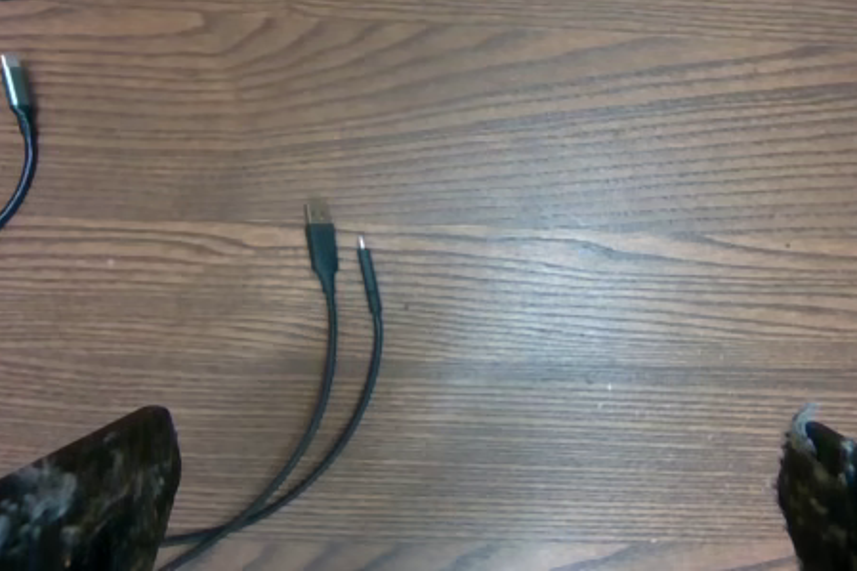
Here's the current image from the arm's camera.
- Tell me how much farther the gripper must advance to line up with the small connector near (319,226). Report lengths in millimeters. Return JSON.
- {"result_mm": 230}
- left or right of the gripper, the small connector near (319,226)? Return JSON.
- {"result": "left"}
